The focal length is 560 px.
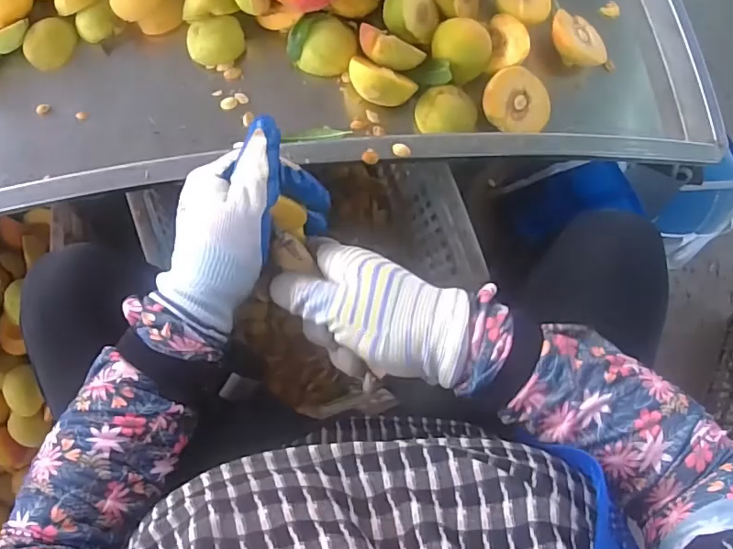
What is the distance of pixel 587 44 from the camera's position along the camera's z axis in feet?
1.73

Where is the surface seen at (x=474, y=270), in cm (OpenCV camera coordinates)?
(12.5, -0.7, 64.7)

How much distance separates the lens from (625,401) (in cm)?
31.2

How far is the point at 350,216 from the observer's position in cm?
88.5

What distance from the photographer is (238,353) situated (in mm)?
391

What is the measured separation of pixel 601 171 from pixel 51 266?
2.104 ft

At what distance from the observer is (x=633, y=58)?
57.7 cm

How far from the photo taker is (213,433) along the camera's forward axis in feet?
1.27

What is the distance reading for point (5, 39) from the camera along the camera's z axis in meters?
0.46

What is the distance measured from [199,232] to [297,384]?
504mm

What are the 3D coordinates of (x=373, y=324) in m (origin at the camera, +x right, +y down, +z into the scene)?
(0.004, 0.028, 0.321)

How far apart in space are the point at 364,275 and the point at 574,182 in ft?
1.72

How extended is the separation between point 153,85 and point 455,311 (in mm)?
367

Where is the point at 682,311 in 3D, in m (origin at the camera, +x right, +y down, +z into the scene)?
(0.641, 0.050, 1.004)

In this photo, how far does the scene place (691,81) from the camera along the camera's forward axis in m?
0.54

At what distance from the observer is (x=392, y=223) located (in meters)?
0.91
